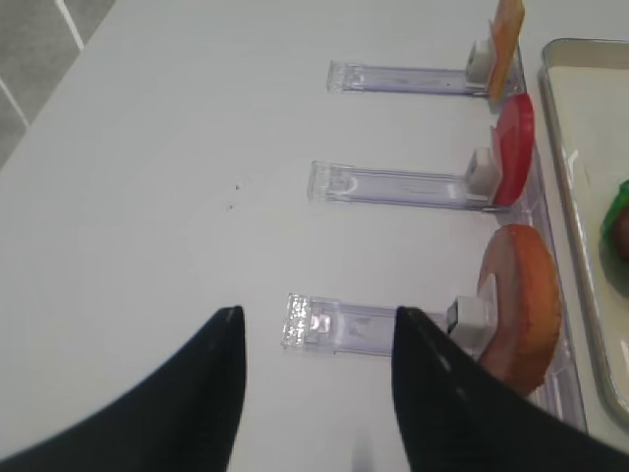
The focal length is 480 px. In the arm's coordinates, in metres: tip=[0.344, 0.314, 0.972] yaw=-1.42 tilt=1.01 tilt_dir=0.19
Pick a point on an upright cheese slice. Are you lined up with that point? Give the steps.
Upright cheese slice: at (506, 29)
Where the gripper would land if lowered vertically: (339, 465)
Gap right in the picture ≈ 0.153 m
Gap up in the picture ≈ 0.314 m
Picture right, in the arm's axes = (cos(yaw), sin(yaw)) = (cos(-1.42), sin(-1.42)) = (0.150, -0.989)
Picture up, in the arm's axes = (-sin(yaw), cos(yaw)) = (0.989, 0.150)
Move = gap right · picture right + gap up · picture up = 0.153 · (0.150, -0.989) + 0.314 · (0.989, 0.150) = (0.333, -0.104) m
Target = tip + move = (0.344, 0.314) + (0.333, -0.104) = (0.677, 0.210) m
Length of the move = √(0.333² + (-0.104)²) = 0.349 m
Lined up (within 0.02 m)? 0.349 ≥ 0.02, so no
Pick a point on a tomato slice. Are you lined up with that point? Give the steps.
Tomato slice: at (514, 147)
Where the gripper would land if lowered vertically: (339, 465)
Gap right in the picture ≈ 0.130 m
Gap up in the picture ≈ 0.187 m
Picture right, in the arm's axes = (cos(yaw), sin(yaw)) = (cos(-1.42), sin(-1.42)) = (0.150, -0.989)
Picture up, in the arm's axes = (-sin(yaw), cos(yaw)) = (0.989, 0.150)
Move = gap right · picture right + gap up · picture up = 0.130 · (0.150, -0.989) + 0.187 · (0.989, 0.150) = (0.204, -0.101) m
Target = tip + move = (0.344, 0.314) + (0.204, -0.101) = (0.548, 0.213) m
Length of the move = √(0.204² + (-0.101)²) = 0.228 m
Lined up (within 0.02 m)? 0.228 ≥ 0.02, so no
